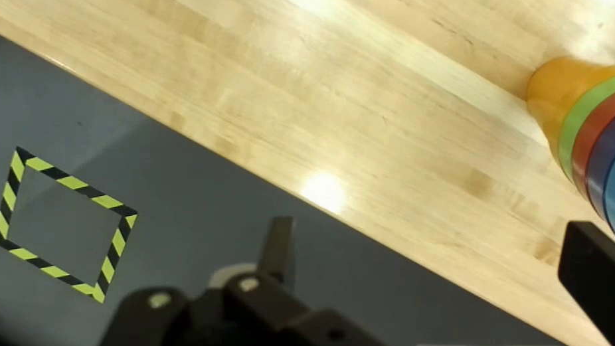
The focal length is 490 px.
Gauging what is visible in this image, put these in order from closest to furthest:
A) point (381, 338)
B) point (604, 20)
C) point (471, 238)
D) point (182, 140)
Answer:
point (604, 20) < point (471, 238) < point (182, 140) < point (381, 338)

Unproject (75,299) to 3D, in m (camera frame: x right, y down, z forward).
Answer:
(-0.899, 0.493, 1.954)

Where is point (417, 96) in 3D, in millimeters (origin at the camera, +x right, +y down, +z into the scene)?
(107, -74, 468)

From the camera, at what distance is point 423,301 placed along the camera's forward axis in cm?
166.5

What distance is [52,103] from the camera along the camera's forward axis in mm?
1687

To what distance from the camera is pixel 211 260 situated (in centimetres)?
176.8

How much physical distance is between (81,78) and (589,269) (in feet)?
1.721

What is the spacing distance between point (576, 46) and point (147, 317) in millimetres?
445

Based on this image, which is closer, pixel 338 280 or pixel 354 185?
pixel 354 185

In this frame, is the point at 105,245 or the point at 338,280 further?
the point at 105,245

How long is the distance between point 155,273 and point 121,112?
23.76 inches

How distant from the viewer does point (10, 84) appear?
66.90 inches

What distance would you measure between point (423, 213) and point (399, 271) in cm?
118.4

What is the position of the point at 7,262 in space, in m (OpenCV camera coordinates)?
(-1.149, 0.347, 1.955)

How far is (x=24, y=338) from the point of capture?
2.078m

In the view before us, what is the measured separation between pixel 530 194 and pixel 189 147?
1.313 meters

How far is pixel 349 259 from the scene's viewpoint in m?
1.662

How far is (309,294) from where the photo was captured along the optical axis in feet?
5.718

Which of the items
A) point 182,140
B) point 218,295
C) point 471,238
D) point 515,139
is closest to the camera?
point 218,295

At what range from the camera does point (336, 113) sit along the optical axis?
1.608ft

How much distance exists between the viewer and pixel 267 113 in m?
0.503

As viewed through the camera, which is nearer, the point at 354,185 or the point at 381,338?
the point at 354,185

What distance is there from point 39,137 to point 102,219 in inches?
13.56
